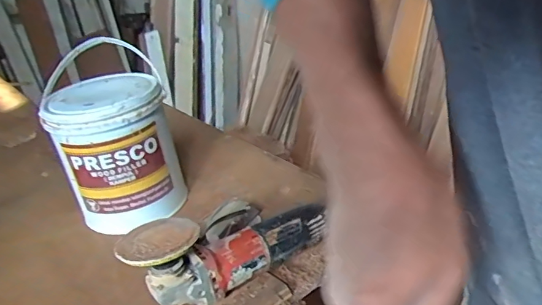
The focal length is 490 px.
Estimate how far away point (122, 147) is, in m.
0.705
